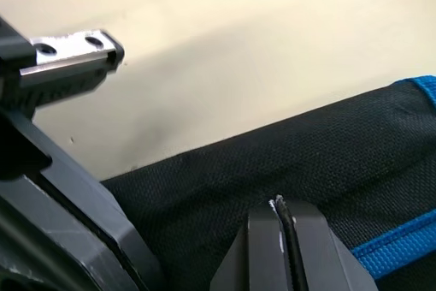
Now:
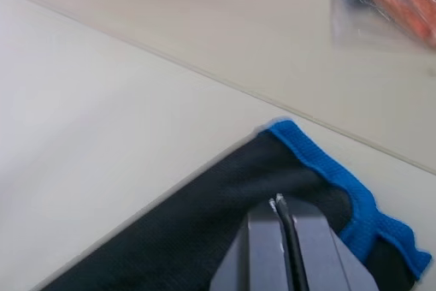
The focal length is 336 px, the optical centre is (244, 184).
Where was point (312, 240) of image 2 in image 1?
on the gripper
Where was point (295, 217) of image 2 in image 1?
on the gripper
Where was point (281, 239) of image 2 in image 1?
on the gripper
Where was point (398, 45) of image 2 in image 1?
out of view
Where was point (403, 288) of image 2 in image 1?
on the gripper
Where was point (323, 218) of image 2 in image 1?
on the gripper
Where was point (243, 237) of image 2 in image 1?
on the gripper
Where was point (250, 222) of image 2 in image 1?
on the gripper
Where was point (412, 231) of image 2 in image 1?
out of view
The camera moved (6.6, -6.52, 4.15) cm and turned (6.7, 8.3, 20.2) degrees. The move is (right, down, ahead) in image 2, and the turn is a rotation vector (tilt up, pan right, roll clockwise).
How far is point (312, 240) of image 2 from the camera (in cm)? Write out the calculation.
Match in image 1: it moves with the camera, so can't triangulate
Estimated depth ≈ 6.9 cm
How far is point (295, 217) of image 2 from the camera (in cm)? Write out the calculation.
Match in image 1: it moves with the camera, so can't triangulate
Estimated depth ≈ 7.6 cm
